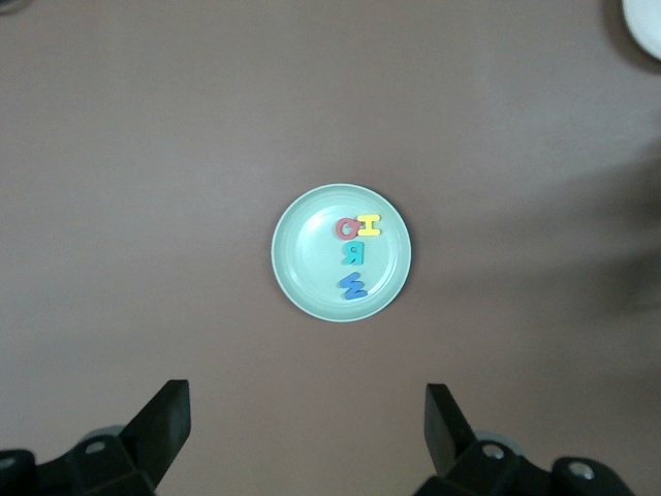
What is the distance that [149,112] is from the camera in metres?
0.587

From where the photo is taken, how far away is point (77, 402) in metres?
0.649

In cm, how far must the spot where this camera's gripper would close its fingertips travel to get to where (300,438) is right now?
52.7

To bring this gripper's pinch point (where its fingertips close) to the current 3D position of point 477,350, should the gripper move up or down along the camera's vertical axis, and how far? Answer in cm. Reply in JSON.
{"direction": "down", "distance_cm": 8.6}

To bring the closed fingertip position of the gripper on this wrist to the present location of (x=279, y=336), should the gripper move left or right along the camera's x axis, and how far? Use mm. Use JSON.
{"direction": "left", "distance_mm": 73}

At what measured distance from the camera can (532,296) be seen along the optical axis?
0.589m

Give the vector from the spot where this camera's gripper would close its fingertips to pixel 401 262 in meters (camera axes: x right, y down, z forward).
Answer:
(0.107, -0.047, 0.411)

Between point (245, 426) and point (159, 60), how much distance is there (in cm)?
57.1

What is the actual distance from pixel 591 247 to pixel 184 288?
60.9 centimetres

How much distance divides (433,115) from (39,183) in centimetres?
60.0

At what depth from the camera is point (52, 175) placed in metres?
0.606

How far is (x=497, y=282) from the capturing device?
1.933 feet

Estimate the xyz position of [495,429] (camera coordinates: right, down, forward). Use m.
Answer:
(0.250, 0.274, 0.616)

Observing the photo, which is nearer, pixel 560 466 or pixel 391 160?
pixel 560 466

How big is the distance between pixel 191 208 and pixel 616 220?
2.035 feet

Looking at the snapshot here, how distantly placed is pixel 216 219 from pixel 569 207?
0.516 m

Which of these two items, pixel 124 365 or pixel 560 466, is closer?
pixel 560 466

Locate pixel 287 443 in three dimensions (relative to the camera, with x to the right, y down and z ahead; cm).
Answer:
(-7.4, 30.6, 63.7)

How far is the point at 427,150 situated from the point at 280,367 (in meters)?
0.394

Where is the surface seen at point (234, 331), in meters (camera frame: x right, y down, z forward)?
(-0.153, 0.122, 0.620)

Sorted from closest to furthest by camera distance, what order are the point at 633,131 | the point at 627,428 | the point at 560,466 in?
the point at 560,466 → the point at 633,131 → the point at 627,428

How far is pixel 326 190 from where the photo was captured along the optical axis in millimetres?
568

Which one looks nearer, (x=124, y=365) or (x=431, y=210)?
(x=431, y=210)

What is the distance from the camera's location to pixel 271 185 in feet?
1.936

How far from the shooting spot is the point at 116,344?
634 mm

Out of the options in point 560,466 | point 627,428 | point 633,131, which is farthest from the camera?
point 627,428

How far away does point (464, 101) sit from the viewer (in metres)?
0.560
